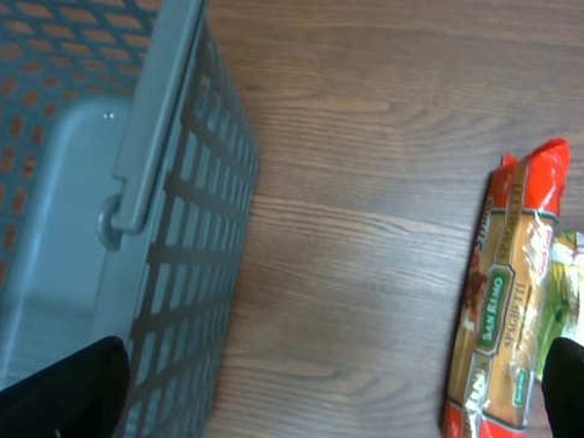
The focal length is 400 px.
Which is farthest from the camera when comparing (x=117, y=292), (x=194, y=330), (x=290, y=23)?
(x=290, y=23)

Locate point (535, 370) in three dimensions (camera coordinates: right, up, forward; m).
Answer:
(0.052, -0.032, 0.079)

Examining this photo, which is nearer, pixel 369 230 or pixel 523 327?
pixel 523 327

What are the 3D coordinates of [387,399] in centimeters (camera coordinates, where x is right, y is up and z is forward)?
(9.4, -17.9, 38.1)

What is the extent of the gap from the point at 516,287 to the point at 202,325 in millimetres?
261

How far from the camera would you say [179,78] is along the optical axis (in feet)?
0.578

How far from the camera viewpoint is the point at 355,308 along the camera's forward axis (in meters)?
0.399

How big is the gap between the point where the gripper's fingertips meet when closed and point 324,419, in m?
0.340

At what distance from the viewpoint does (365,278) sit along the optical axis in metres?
0.401

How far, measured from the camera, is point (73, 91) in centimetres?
45.4

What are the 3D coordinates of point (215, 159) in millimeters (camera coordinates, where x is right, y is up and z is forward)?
(-51, 40, 276)

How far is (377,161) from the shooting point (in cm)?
41.4

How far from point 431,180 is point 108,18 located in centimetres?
31.4

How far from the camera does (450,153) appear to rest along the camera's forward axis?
40.1cm

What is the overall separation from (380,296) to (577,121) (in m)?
0.274

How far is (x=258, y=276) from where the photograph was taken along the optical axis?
1.384 ft

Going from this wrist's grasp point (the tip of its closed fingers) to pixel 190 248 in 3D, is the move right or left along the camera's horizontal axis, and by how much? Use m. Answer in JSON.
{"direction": "left", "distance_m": 0.070}

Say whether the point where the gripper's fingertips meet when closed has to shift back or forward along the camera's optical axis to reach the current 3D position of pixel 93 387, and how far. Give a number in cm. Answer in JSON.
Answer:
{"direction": "back", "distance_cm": 2.3}

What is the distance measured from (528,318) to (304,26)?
14.99 inches

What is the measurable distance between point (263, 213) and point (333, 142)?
0.108m

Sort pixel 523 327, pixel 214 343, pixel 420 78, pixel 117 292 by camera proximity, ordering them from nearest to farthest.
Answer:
pixel 117 292
pixel 523 327
pixel 214 343
pixel 420 78

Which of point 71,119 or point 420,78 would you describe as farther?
point 71,119

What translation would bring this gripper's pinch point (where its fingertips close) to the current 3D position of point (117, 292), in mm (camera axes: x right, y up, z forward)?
(-80, 4, 75)

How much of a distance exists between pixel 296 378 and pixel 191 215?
0.236 meters

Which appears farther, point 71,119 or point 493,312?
point 71,119

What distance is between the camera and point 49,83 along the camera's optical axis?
42.5 centimetres

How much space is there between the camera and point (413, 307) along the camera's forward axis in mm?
388
